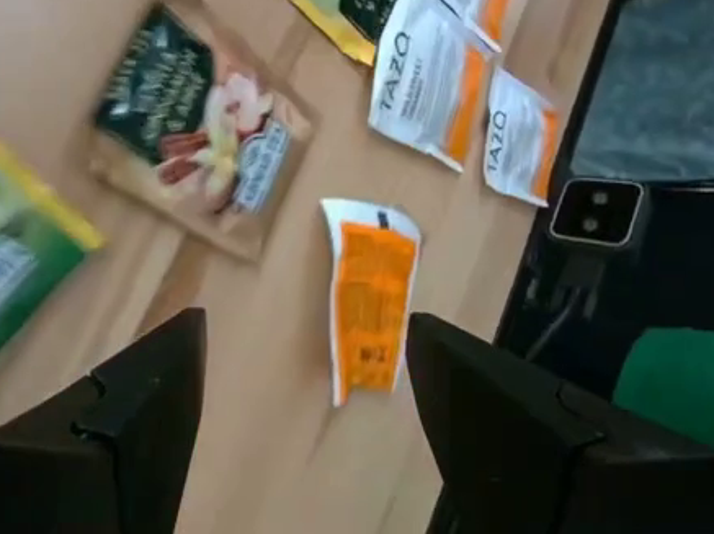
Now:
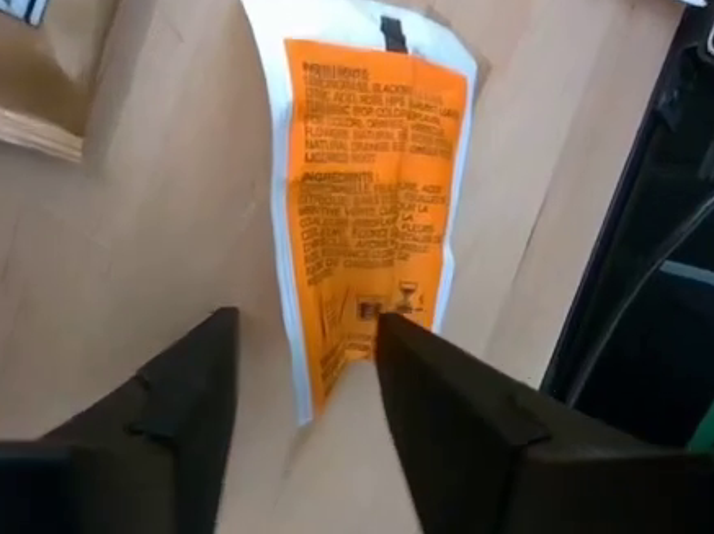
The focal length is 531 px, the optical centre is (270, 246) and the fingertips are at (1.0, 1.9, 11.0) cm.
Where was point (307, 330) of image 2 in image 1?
[340, 357]
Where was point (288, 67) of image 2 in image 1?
[341, 234]
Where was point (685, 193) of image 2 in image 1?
[544, 316]
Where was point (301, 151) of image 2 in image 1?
[345, 271]
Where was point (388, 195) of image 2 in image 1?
[378, 296]
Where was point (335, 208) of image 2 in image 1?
[356, 299]
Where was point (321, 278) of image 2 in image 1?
[347, 333]
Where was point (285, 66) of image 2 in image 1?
[340, 233]
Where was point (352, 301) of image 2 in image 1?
[357, 349]
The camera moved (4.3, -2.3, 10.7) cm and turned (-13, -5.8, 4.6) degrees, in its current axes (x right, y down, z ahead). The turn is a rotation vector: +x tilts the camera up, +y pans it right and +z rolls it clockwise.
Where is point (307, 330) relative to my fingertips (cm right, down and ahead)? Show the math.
Match in image 1: (340, 357)
Lens distortion: small
With the camera's turn undone = (340, 357) rotated by (13, 5.8, -4.6) degrees = (398, 228)
Parallax in y = 228 - 330 = -102 px
Pixels from centre = 228 - 246 = -18 px
Depth = (focal length * move down - pixels from centre * move ahead) / parallax = (531 * (-2.3) - (-18) * 10.7) / (-102) = (-1221.3 - (-192.6)) / (-102) = -1028.7 / (-102) = 10.1 cm
Right of the camera = (x - centre x) * depth / focal length = (307 - 270) * 10.1 / 531 = 0.7 cm
Down from the camera = (y - centre y) * depth / focal length = (330 - 246) * 10.1 / 531 = 1.6 cm
From the fingertips = (right, down, depth) - fingertips = (0.7, 1.6, 10.1) - (1.0, 1.9, 11.0) = (-0.3, -0.3, -0.9) cm
Between the fingers? yes
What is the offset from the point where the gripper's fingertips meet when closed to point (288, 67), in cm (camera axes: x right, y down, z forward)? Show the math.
Match in image 1: (341, 234)
Lens distortion: small
With the camera's turn undone = (341, 234) rotated by (13, 5.8, -4.6) degrees = (394, 101)
Parallax in x = 394 - 288 = 106 px
Pixels from centre = 394 - 270 = 124 px
Depth = (focal length * move right - pixels from centre * move ahead) / parallax = (531 * 4.3 - 124 * 10.7) / 106 = (2283.3 - 1326.8) / 106 = 956.5 / 106 = 9.0 cm
Right of the camera = (x - centre x) * depth / focal length = (288 - 270) * 9.0 / 531 = 0.3 cm
Down from the camera = (y - centre y) * depth / focal length = (67 - 246) * 9.0 / 531 = -3.0 cm
From the fingertips = (right, down, depth) - fingertips = (0.3, -3.0, 9.0) - (1.0, 1.9, 11.0) = (-0.7, -4.9, -2.0) cm
Between the fingers? no
